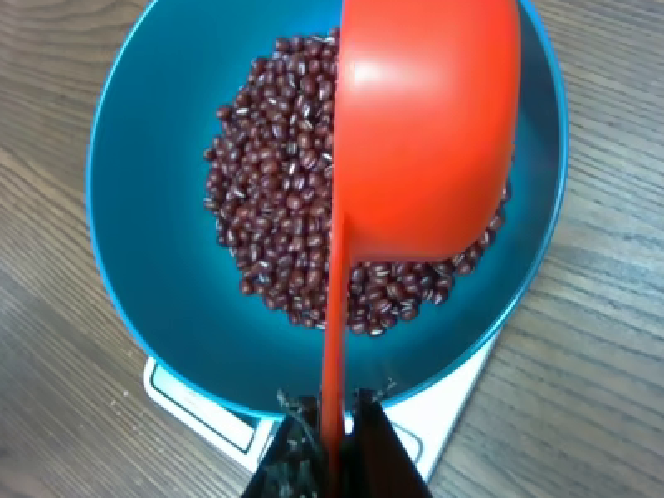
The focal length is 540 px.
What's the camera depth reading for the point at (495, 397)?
23.9 centimetres.

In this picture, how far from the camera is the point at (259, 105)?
22.9 centimetres.

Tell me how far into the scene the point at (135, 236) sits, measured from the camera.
20.9 centimetres.

